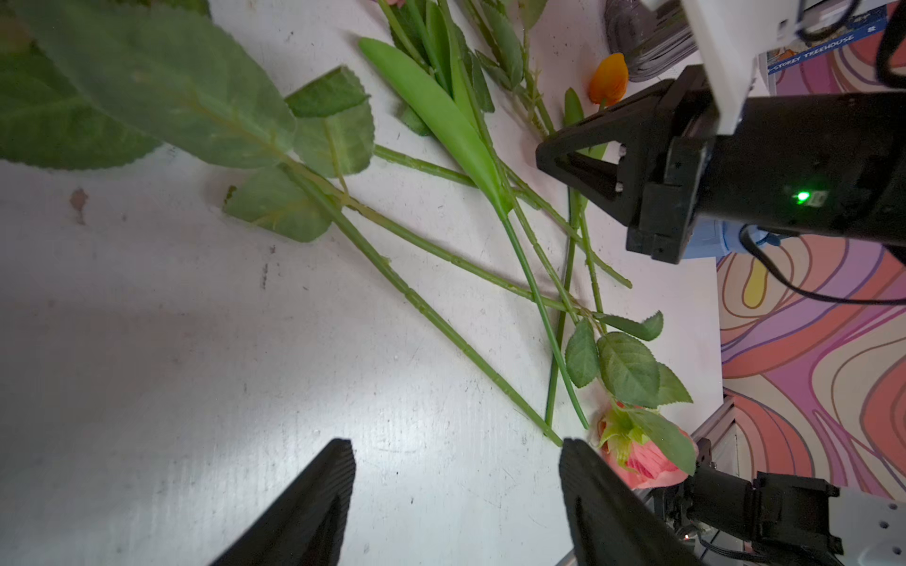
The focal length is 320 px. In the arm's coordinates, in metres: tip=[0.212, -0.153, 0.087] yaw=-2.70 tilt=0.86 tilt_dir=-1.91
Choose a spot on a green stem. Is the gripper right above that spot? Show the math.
Green stem: pixel (300, 173)
Where the gripper would land: (355, 401)
Error right in the image ≈ -0.033 m
Error up in the image ≈ 0.093 m
Image right, in the arm's axes = (cos(yaw), sin(yaw)) = (cos(-2.70), sin(-2.70)) = (-0.904, -0.427)
Image up, in the arm's axes = (-sin(yaw), cos(yaw)) = (0.427, -0.904)
Move = error right × image right + error up × image up = -0.033 × (-0.904, -0.427) + 0.093 × (0.427, -0.904) = (0.070, -0.070) m
New position = tip + move = (0.212, -0.153) + (0.070, -0.070) = (0.282, -0.223) m
Length of the move = √(0.070² + (-0.070)²) = 0.099 m
Lined up (within 0.02 m)? 0.099 ≥ 0.02, so no
